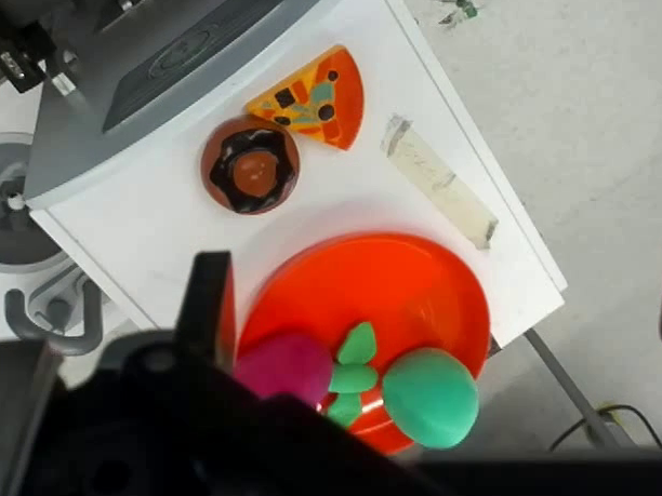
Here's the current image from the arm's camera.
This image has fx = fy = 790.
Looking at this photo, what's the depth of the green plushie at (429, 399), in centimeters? 54.2
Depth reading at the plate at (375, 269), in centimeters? 54.3
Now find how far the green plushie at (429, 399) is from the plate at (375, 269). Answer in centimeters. 9.4
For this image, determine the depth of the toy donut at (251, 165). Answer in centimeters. 46.4
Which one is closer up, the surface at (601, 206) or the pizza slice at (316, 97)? pizza slice at (316, 97)
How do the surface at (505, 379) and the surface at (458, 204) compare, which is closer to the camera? surface at (458, 204)
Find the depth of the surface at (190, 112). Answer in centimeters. 41.5
